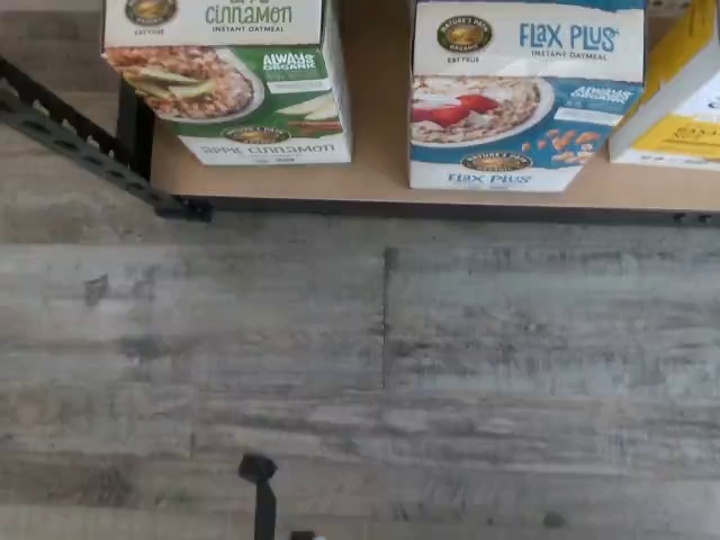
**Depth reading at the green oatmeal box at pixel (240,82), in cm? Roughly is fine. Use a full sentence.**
Looking through the camera, the green oatmeal box at pixel (240,82) is about 41 cm away.

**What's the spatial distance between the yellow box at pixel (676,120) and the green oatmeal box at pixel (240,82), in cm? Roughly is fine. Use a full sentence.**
The 3D distance between the yellow box at pixel (676,120) and the green oatmeal box at pixel (240,82) comes to 28 cm.

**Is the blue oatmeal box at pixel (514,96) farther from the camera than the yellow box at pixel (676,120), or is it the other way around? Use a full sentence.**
Of the blue oatmeal box at pixel (514,96) and the yellow box at pixel (676,120), the more remote from the camera is the yellow box.

